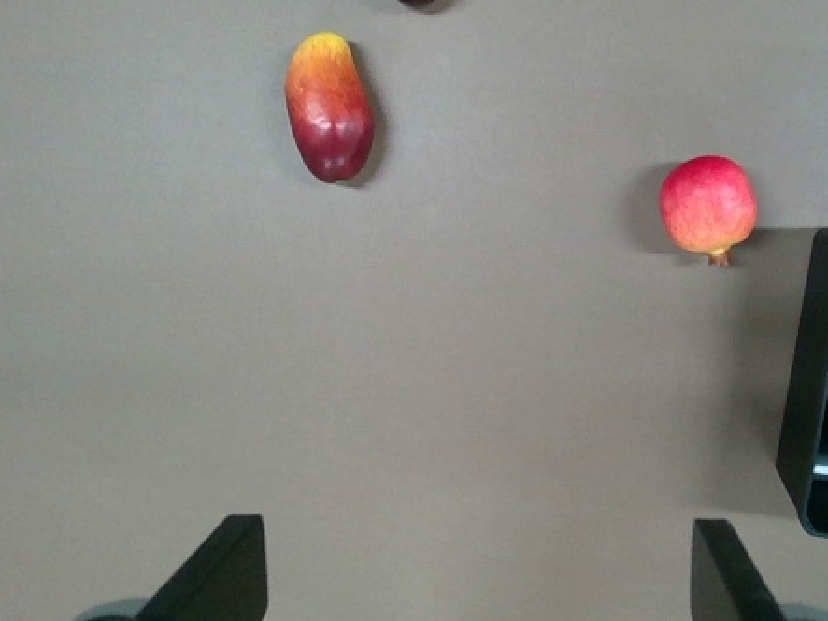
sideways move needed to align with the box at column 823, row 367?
23.6 cm to the right, roughly.
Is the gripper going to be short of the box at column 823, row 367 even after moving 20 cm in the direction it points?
yes
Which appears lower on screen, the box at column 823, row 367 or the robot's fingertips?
In the image, the robot's fingertips appear lower than the box at column 823, row 367.
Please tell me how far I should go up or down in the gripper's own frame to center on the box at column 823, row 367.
It's 3.5 cm down.
